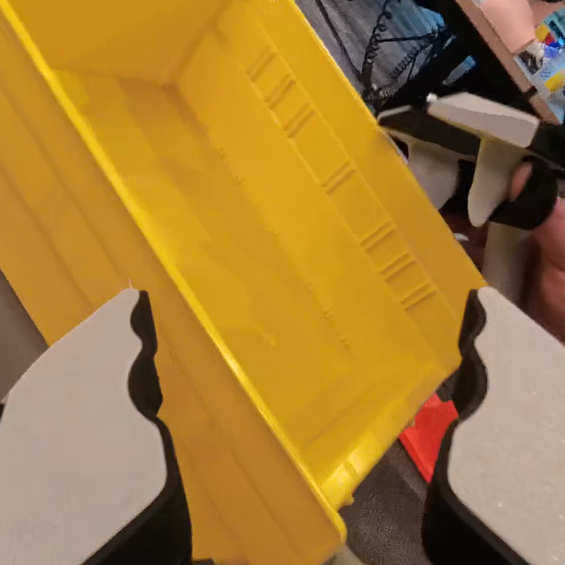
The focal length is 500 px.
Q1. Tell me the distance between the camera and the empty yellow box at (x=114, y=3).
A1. The camera sees the empty yellow box at (x=114, y=3) at a depth of 30.0 cm.

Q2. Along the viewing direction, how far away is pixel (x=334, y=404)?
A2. Judging by eye, pixel (x=334, y=404) is 30.3 cm from the camera.

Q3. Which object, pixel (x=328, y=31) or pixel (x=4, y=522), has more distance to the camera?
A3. Between pixel (x=328, y=31) and pixel (x=4, y=522), the greater distance from the camera belongs to pixel (x=328, y=31).

